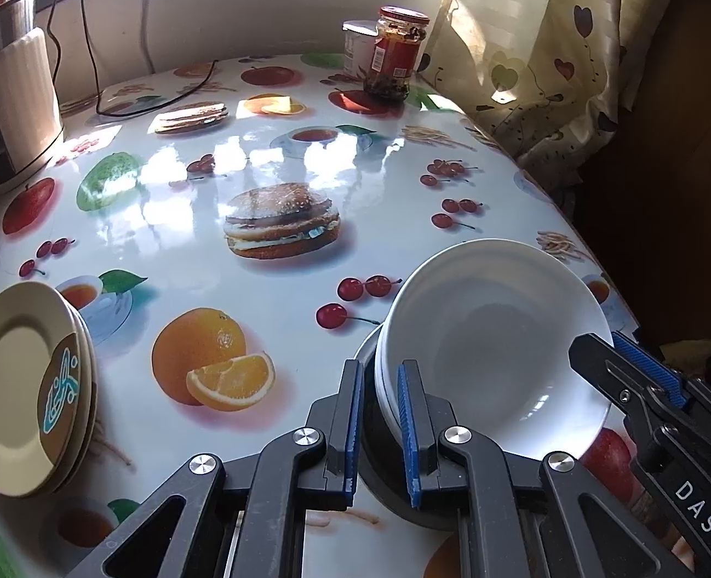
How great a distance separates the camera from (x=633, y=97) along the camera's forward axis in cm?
57.3

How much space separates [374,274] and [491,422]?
0.136 meters

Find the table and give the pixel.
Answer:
(281, 164)

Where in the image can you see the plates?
(23, 388)

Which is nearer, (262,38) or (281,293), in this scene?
(281,293)

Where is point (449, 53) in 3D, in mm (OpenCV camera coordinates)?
(163, -427, 485)

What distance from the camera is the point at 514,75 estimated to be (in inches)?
17.38

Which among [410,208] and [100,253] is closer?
[100,253]

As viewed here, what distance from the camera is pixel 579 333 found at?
0.132m

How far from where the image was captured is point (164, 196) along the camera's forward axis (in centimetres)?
25.7

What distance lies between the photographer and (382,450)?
0.141m

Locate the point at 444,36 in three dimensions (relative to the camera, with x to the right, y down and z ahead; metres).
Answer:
(0.153, -0.458, 0.467)

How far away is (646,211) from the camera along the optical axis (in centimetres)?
65.1

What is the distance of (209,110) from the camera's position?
0.346 m

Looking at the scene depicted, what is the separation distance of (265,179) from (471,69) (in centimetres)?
45.3

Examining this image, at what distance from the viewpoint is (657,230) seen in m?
0.634

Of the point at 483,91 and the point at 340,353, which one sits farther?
the point at 483,91

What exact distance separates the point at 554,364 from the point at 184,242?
0.841 feet

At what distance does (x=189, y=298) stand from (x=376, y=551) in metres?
0.195
